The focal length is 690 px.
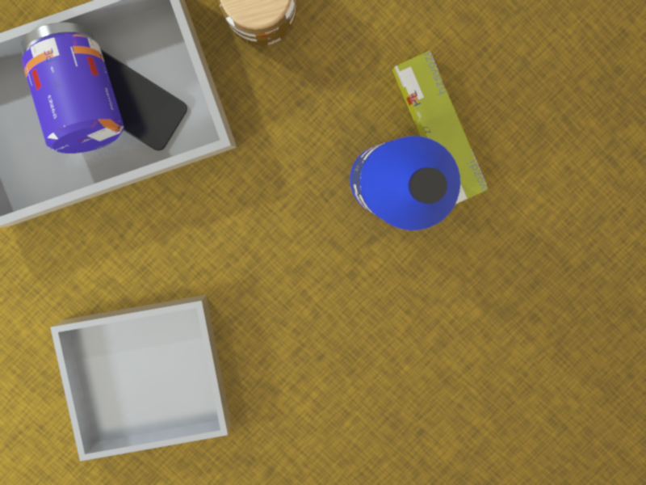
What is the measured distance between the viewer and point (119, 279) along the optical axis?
0.878 metres

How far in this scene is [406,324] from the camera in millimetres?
896

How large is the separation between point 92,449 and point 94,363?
108 mm

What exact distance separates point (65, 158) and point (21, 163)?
0.054 meters

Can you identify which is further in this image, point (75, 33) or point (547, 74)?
point (547, 74)

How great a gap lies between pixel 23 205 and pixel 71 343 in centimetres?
18.4

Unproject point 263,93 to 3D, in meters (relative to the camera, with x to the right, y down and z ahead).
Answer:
(-0.074, -0.186, 0.859)

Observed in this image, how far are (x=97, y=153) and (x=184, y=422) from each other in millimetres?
361

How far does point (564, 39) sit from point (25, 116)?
678 mm

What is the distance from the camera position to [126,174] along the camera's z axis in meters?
0.790

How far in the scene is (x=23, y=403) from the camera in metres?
0.892

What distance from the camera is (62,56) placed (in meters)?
0.751

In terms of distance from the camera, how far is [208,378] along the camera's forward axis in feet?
2.929

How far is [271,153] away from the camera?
867 millimetres

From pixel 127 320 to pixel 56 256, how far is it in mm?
120

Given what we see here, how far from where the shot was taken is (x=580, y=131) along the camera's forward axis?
876mm

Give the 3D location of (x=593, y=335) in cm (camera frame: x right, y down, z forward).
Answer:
(35.6, 12.1, 90.5)

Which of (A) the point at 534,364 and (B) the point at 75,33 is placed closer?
(B) the point at 75,33

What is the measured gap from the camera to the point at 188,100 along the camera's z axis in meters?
0.854

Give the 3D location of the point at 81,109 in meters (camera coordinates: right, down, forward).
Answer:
(-0.260, -0.144, 0.744)
